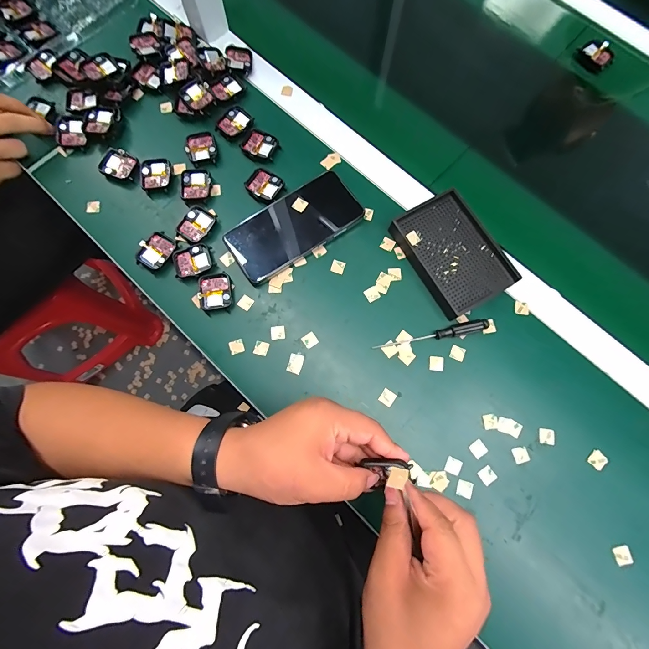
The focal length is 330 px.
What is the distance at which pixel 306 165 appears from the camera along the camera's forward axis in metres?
0.428

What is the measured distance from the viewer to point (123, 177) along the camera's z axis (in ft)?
1.377

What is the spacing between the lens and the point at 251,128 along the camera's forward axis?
43.5 cm

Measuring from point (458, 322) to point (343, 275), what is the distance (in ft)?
0.474

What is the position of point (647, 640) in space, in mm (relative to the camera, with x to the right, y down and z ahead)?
(308, 301, 313)

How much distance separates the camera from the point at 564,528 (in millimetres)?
335

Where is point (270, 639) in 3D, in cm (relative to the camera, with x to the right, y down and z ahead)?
(-3.8, 22.1, 23.1)

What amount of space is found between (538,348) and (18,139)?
2.258 ft

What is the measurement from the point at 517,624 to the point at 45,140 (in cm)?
78.2

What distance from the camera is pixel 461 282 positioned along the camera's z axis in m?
0.381

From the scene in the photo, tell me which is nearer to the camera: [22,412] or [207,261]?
[22,412]

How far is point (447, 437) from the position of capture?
0.354 meters

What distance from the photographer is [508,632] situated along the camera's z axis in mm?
322

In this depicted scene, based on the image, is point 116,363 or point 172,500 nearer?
point 172,500

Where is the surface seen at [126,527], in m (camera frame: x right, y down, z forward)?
(-0.125, 0.129, 0.208)

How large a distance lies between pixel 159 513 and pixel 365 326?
0.258 m

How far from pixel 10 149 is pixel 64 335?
84.7 centimetres

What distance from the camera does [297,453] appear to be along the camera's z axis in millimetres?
242

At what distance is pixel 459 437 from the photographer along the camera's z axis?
0.354m

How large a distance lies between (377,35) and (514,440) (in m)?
0.877

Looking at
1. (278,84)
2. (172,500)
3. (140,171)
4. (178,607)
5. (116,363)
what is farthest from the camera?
(116,363)

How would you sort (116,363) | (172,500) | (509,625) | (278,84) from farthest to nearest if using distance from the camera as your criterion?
(116,363), (278,84), (509,625), (172,500)

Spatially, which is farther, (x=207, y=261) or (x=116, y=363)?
(x=116, y=363)
